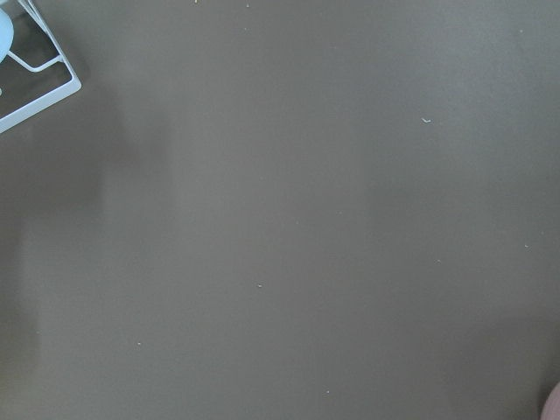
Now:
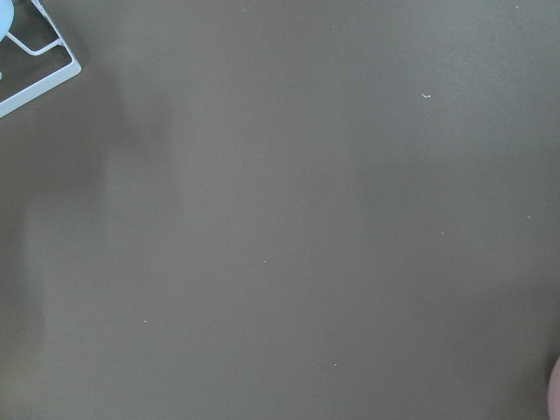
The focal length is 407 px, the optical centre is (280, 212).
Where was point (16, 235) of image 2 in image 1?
[12, 253]
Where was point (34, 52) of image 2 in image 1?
[34, 69]
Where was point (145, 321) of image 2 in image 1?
[139, 343]
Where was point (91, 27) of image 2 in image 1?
[92, 44]
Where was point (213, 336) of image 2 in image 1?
[206, 359]
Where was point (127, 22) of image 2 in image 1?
[128, 39]
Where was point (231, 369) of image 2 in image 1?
[223, 393]
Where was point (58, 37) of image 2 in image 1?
[58, 53]
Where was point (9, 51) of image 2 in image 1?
[9, 68]
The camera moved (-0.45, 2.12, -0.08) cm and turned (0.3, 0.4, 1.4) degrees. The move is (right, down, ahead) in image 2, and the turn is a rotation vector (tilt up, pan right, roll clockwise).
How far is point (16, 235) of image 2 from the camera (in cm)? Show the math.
Same point in image 1: (12, 253)
Lens distortion: small
Corrected for the turn = (12, 253) rotated by (-0.3, -0.4, -1.4) degrees = (9, 262)
Disparity in y = 262 - 235 = 27 px
Pixels from centre = 262 - 212 = 50 px
Depth = (focal length · move down - pixels from centre · move ahead) / disparity = (407 · 2.12 - 50 · (-0.08)) / 27 = (862.84 - (-4)) / 27 = 866.84 / 27 = 32.1 cm
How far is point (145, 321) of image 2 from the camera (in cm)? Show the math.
Same point in image 1: (139, 343)
Lens distortion: small
Corrected for the turn = (139, 343) rotated by (-0.3, -0.4, -1.4) degrees = (139, 349)
Disparity in y = 349 - 321 = 28 px
Pixels from centre = 349 - 212 = 137 px
Depth = (focal length · move down - pixels from centre · move ahead) / disparity = (407 · 2.12 - 137 · (-0.08)) / 28 = (862.84 - (-10.96)) / 28 = 873.8 / 28 = 31.2 cm
